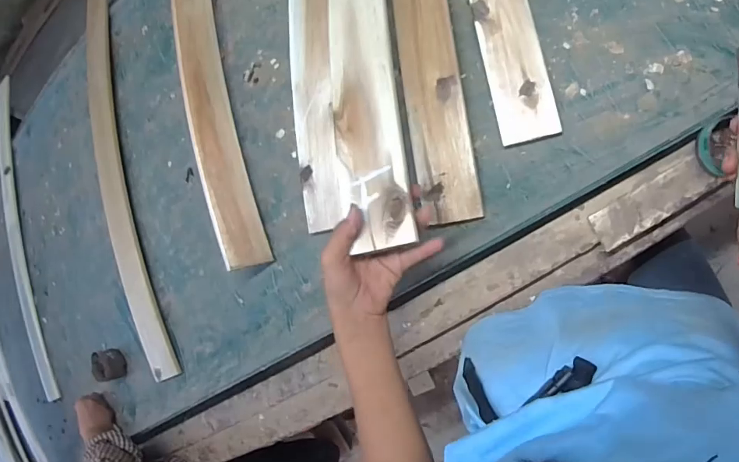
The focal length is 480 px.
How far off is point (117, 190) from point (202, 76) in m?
0.287

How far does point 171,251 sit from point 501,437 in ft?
2.094

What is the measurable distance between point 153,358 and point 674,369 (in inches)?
30.80

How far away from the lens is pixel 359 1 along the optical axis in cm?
51.2

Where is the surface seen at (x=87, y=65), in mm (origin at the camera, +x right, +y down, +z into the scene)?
(-646, -327, 878)

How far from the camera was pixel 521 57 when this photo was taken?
1.706ft

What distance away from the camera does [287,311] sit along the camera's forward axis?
2.170 feet

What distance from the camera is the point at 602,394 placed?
32.0 cm

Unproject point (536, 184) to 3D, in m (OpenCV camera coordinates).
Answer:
(0.185, -0.052, 0.513)

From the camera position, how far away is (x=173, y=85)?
800mm

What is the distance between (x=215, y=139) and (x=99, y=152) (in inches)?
13.60

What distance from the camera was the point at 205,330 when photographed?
0.742 m

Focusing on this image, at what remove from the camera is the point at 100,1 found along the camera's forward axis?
840 millimetres

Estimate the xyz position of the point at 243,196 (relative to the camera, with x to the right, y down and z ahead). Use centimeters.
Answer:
(-18.2, -4.6, 67.1)

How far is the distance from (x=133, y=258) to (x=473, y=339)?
59.5 cm

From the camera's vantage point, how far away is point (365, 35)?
1.644ft

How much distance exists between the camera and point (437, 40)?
1.812 ft
